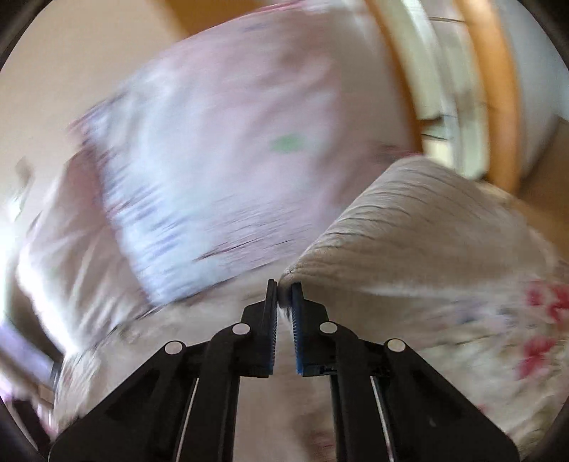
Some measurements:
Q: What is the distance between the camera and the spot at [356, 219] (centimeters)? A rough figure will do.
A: Estimated at 13 cm.
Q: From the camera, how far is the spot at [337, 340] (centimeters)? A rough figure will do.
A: About 7 cm from the camera.
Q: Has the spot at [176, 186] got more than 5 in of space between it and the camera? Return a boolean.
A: true
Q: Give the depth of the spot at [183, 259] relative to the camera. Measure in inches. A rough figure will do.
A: Close to 11 in.
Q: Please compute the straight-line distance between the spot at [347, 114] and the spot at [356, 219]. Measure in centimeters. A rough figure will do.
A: My estimate is 18 cm.
